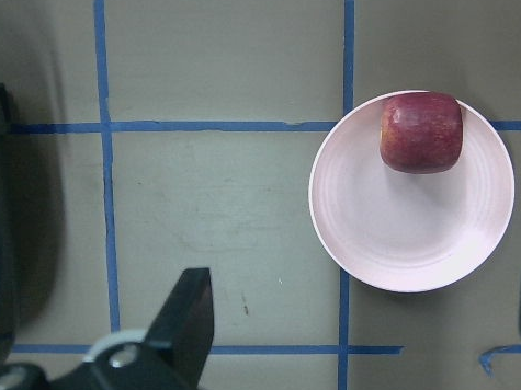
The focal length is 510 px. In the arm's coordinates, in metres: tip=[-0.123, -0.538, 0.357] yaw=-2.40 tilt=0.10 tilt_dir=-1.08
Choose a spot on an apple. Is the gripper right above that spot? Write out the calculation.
Apple: at (420, 121)
Spot straight below the gripper: (340, 156)
Gap right in the image ≈ 0.067 m
Gap up in the image ≈ 0.036 m
Image right, in the arm's axes = (cos(yaw), sin(yaw)) = (cos(-2.40), sin(-2.40)) = (-0.737, -0.675)
Image up, in the arm's axes = (-sin(yaw), cos(yaw)) = (0.675, -0.737)
Move = gap right × image right + gap up × image up = 0.067 × (-0.737, -0.675) + 0.036 × (0.675, -0.737) = (-0.025, -0.072) m
Target = tip + move = (-0.123, -0.538) + (-0.025, -0.072) = (-0.148, -0.610) m
Length of the move = √((-0.025)² + (-0.072)²) = 0.076 m
Lined up (within 0.02 m)? 0.076 ≥ 0.02, so no
